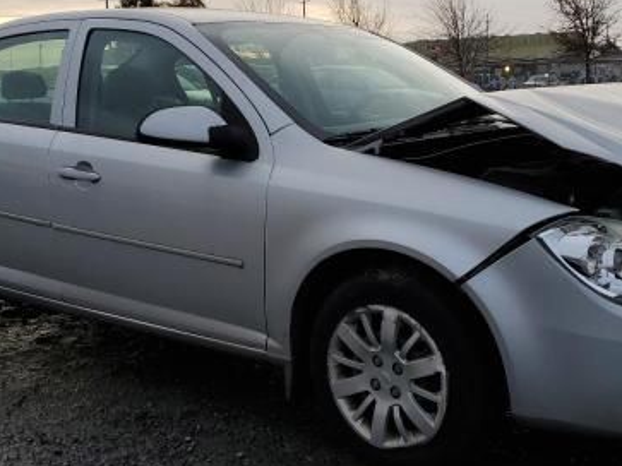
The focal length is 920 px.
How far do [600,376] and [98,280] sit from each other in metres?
2.25

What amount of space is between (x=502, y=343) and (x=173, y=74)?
6.19ft

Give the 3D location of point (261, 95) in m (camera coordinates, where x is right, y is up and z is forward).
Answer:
(-0.19, 0.54, 3.61)

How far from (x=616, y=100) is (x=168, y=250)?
1.92m

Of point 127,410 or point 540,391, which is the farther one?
point 127,410

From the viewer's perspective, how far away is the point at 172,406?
4.01 metres

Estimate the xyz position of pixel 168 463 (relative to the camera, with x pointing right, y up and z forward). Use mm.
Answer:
(-526, -855, 3447)

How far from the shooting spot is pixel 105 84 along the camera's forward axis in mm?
4178

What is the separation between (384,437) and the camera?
10.5 feet

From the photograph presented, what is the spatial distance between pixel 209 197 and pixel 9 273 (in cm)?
152

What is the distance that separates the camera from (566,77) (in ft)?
179

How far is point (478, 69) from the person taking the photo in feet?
163

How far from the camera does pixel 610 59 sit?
60027 mm

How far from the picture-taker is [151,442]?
3641 mm

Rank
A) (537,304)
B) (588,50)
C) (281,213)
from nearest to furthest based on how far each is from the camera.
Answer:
1. (537,304)
2. (281,213)
3. (588,50)

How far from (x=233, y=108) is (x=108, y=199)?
0.71 meters

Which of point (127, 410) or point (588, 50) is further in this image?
point (588, 50)

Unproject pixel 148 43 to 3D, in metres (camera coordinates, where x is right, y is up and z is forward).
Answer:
(-0.71, 0.83, 4.05)

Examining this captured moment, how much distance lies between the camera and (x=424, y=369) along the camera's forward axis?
304 cm

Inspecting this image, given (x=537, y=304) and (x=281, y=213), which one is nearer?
(x=537, y=304)

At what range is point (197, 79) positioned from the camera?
382cm

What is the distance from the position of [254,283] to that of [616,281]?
1.35 meters

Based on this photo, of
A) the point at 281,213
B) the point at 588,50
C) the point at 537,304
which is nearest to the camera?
the point at 537,304
